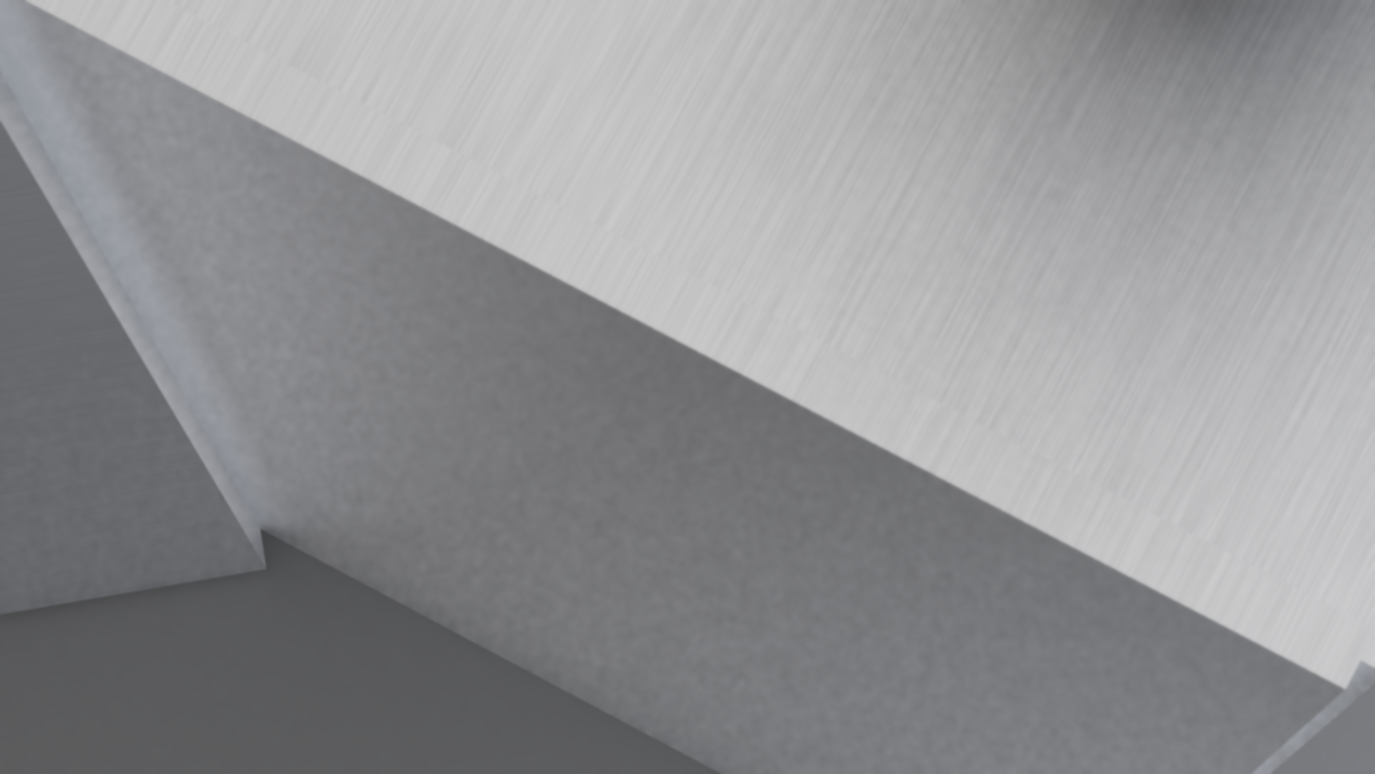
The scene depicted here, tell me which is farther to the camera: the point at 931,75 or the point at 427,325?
the point at 427,325

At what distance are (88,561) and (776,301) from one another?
0.41 m

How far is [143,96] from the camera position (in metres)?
0.57

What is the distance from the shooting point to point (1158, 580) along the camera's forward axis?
0.54 meters

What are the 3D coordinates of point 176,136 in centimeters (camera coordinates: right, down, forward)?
(-6.8, -3.3, 58.7)

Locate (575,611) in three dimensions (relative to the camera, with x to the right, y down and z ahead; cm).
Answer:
(-2.1, 4.3, 83.8)

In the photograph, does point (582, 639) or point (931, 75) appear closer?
point (931, 75)

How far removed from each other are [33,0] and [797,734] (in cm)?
32.6

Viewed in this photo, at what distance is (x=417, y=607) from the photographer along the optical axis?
3.177ft

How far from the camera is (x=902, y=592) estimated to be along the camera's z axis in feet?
2.08

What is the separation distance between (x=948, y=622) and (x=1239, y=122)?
0.11m

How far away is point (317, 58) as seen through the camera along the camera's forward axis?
552mm

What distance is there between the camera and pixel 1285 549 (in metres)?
0.54

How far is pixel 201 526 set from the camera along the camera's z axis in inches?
36.00

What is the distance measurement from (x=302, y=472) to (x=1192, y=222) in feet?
1.10

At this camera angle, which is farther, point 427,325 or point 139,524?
point 139,524

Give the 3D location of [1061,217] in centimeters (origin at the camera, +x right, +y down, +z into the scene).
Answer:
(4.6, -2.1, 54.8)

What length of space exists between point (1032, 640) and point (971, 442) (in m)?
0.08

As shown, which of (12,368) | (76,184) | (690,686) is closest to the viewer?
(76,184)

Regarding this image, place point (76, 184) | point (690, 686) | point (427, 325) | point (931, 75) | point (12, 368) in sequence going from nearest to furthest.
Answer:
point (931, 75), point (427, 325), point (76, 184), point (12, 368), point (690, 686)

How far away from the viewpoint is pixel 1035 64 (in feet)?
1.81

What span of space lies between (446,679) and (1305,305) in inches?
17.90

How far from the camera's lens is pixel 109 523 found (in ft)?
2.93
